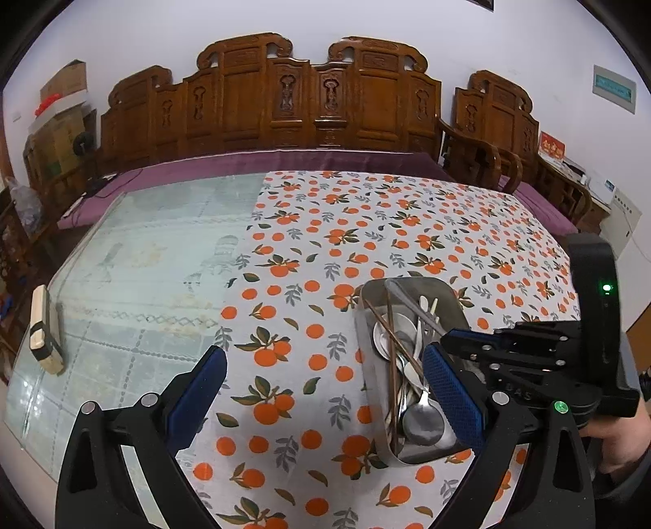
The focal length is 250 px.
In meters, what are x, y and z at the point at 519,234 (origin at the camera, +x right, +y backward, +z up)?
(0.510, -0.503, 0.112)

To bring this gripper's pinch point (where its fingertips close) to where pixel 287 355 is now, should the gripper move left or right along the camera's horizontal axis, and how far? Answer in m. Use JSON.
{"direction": "left", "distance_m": 0.044}

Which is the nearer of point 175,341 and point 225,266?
point 175,341

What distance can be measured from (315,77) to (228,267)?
115.6 cm

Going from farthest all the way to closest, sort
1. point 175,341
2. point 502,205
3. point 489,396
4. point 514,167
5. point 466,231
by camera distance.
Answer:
point 514,167, point 502,205, point 466,231, point 175,341, point 489,396

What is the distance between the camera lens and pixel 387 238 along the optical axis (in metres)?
0.441

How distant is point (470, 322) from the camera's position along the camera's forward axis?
31.6 centimetres

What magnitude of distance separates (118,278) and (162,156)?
117.7 centimetres

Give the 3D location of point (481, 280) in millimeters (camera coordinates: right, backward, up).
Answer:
(275, -377, -6)

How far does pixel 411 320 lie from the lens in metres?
0.287

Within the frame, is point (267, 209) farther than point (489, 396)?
Yes

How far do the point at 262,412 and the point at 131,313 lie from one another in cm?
26.7

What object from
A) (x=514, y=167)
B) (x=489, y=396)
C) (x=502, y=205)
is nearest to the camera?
(x=489, y=396)

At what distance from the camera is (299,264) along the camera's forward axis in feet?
1.267

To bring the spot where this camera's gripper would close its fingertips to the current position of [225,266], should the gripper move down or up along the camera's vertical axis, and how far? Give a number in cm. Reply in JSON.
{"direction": "up", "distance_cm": 5.2}

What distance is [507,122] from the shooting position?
40.00 inches

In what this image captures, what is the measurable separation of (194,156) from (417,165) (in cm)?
118.0

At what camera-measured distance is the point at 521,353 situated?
159mm

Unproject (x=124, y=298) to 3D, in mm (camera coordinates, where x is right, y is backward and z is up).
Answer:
(-343, -326, -37)

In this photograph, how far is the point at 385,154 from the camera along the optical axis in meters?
1.116

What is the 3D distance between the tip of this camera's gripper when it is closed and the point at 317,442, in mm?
152

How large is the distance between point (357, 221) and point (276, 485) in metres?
0.446

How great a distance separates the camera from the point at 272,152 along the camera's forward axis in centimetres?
108.7

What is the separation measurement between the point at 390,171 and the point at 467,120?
2.358 ft

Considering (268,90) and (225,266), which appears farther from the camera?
(268,90)

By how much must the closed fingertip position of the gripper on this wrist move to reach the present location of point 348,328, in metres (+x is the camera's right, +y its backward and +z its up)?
(0.030, -0.179, -0.030)

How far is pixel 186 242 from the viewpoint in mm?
428
